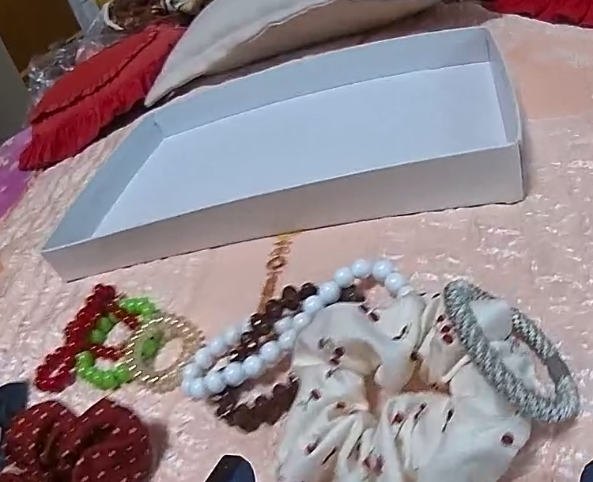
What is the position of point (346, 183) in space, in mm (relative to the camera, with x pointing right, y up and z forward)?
(24, 29, 243)

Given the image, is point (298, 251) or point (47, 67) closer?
point (298, 251)

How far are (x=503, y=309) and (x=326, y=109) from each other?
279 mm

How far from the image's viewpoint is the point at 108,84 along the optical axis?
605 millimetres

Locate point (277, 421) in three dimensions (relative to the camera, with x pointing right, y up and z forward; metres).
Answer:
(-0.009, -0.070, 0.184)

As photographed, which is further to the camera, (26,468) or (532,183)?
(532,183)

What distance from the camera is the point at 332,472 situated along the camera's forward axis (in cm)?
15.6

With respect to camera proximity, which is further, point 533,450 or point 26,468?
point 26,468

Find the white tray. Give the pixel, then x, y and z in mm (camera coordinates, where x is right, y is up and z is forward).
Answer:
[325,122], at (19, 92, 369)

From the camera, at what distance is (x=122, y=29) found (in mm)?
1000

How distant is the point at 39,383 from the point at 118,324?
6.7 cm

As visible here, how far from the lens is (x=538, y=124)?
0.893 ft

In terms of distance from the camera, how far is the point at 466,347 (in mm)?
131

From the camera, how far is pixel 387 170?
233 mm

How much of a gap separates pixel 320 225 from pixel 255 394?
104 mm

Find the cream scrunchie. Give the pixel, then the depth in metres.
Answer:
[396,430], 0.130 metres

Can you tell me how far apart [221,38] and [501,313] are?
505 mm

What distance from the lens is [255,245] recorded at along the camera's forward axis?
28.0cm

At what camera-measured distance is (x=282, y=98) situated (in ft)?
1.439
